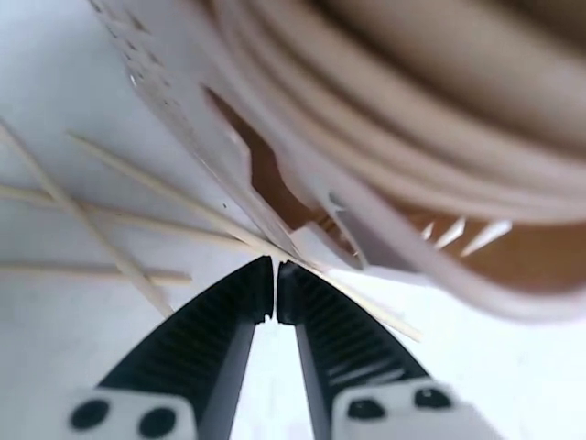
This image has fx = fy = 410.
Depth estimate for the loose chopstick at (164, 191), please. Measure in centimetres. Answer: Maybe 19.8 centimetres.
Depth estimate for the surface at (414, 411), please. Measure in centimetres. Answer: Maybe 7.5 centimetres.
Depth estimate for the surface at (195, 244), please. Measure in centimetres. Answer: Maybe 19.6 centimetres.
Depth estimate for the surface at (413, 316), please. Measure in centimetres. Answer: Maybe 20.4 centimetres.
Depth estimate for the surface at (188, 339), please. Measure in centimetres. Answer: Maybe 9.7 centimetres.
